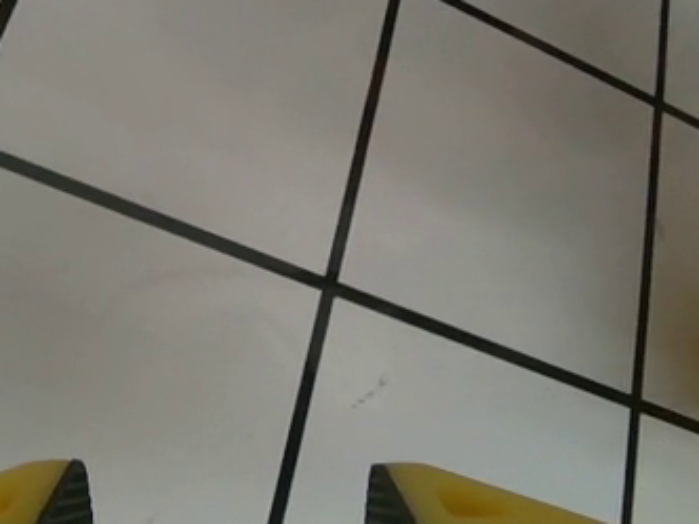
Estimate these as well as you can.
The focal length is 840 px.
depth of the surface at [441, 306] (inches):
9
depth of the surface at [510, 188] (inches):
10
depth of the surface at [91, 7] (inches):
8
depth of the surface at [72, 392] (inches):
7
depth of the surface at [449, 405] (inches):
9
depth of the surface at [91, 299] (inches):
7
